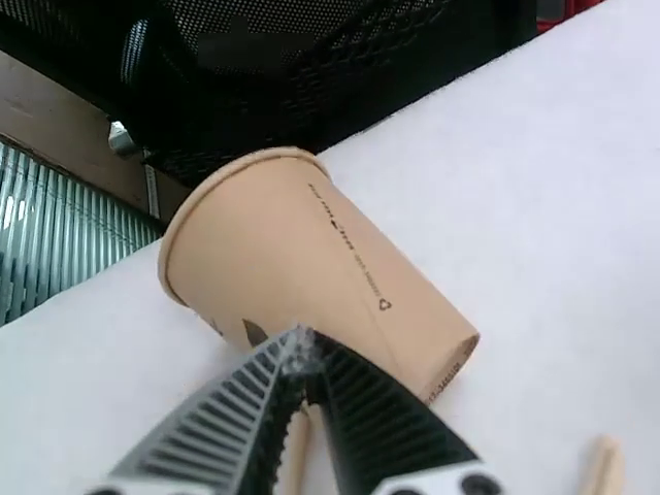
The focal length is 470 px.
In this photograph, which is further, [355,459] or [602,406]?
[602,406]

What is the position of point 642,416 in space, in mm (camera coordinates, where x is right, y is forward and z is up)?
(84, 121, -45)

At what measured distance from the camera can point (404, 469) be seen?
0.087 meters

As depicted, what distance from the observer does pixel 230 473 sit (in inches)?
3.32

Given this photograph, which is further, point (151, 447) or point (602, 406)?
point (602, 406)

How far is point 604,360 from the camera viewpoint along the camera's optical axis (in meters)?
0.128

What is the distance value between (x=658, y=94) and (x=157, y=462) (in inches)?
7.11

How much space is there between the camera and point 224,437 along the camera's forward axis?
0.091m

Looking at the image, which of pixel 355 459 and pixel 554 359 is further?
pixel 554 359

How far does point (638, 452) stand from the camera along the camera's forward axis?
0.119 meters

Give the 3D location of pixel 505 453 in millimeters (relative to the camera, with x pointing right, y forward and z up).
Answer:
(50, 128, -57)

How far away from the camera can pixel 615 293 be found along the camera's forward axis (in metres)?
0.134

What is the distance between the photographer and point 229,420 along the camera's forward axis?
0.313ft

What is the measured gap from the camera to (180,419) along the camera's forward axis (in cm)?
9.5

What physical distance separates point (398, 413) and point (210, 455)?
0.126ft

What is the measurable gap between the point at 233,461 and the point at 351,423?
0.083 ft

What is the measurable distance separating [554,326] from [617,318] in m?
0.016

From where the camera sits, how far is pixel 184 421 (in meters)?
0.094

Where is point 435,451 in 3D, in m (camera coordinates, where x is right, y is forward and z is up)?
(0.022, 0.091, -0.040)

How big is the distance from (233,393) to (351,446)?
1.07 inches
